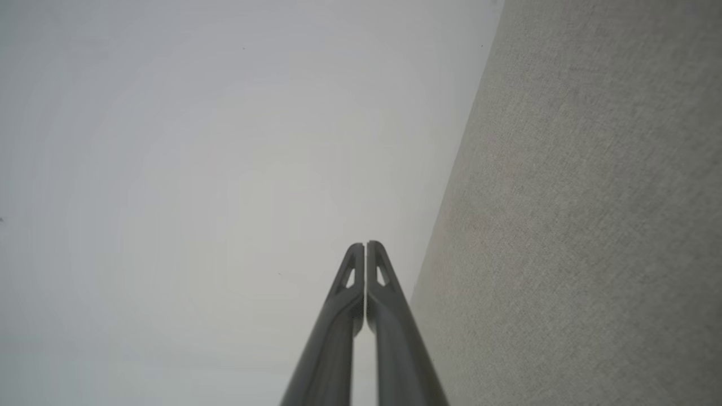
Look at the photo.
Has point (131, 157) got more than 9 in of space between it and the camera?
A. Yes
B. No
A.

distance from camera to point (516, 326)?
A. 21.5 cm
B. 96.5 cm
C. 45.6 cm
A.

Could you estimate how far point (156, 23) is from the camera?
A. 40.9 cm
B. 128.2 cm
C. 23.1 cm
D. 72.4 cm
A.

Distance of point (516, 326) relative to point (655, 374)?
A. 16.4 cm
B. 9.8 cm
B.

